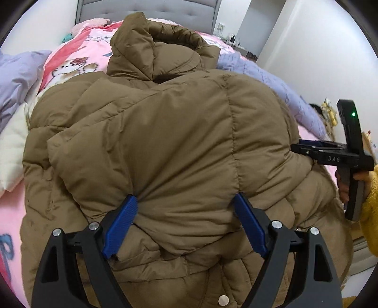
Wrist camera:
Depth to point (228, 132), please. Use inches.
4.1 inches.
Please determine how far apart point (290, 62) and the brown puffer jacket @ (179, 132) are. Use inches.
109.4 inches.
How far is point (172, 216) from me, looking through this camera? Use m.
0.099 meters.
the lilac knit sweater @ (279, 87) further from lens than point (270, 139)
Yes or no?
Yes.
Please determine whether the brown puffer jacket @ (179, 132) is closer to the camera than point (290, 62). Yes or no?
Yes.
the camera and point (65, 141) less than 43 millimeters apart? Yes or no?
No.
